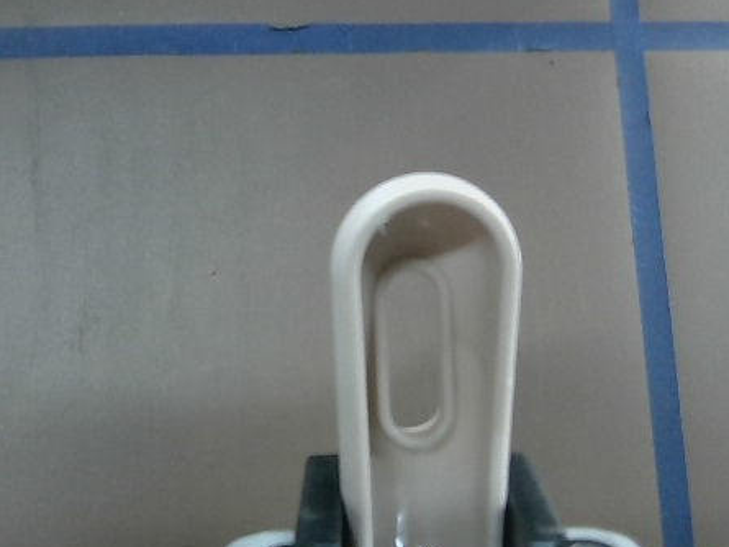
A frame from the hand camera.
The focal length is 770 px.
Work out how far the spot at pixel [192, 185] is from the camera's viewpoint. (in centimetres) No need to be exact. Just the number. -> 23
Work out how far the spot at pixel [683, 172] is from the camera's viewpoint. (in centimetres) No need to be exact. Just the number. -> 25
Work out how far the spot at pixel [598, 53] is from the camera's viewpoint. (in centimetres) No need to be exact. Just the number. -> 25
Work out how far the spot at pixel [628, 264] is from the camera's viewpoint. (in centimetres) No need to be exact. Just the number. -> 24
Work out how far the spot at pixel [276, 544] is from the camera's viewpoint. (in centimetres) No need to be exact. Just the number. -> 12
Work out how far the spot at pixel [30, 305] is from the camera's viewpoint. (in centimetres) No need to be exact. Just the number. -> 22
